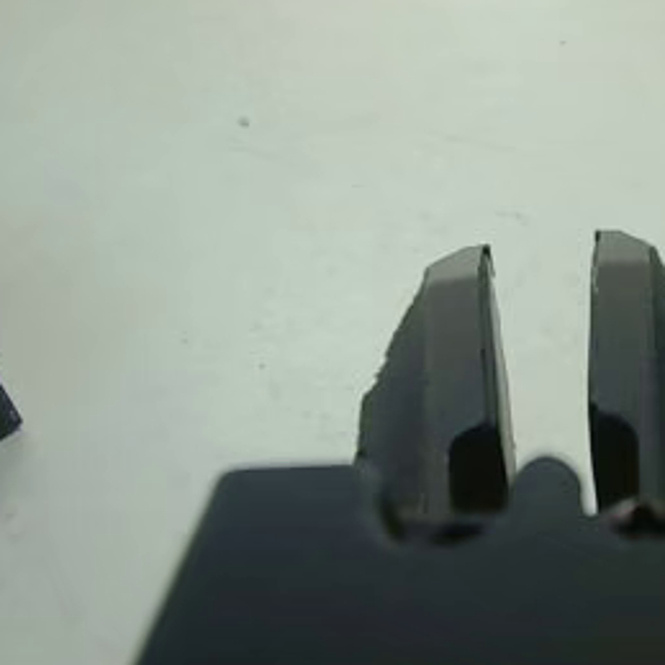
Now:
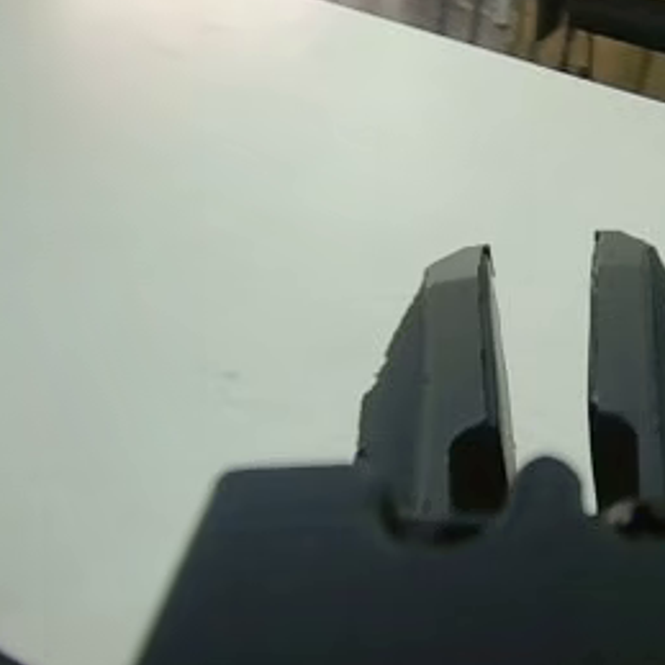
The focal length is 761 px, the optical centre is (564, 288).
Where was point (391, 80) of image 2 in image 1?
out of view
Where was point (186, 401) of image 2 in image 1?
[209, 143]
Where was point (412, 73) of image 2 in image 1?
out of view
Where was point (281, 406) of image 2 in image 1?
[301, 162]
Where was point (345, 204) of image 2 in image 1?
out of view
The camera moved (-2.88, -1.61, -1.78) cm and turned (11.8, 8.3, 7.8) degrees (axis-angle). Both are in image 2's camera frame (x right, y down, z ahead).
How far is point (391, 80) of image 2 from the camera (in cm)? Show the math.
Same point in image 1: out of view, so can't triangulate
Estimated depth: about 54.9 cm
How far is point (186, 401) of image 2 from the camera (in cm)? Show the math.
Same point in image 1: (209, 143)
Lens distortion: small
Without the rotation = (209, 143) rotated by (-11.8, -8.3, -7.8) degrees = (62, 356)
Disparity in x = 62 - 186 = -124 px
Pixels from centre = 62 - 564 = -502 px
Depth = (focal length * move right - pixels from centre * move ahead) / disparity = (761 * (-2.88) - (-502) * (-1.78)) / (-124) = (-2191.68 - 893.56) / (-124) = -3085.24 / (-124) = 24.9 cm
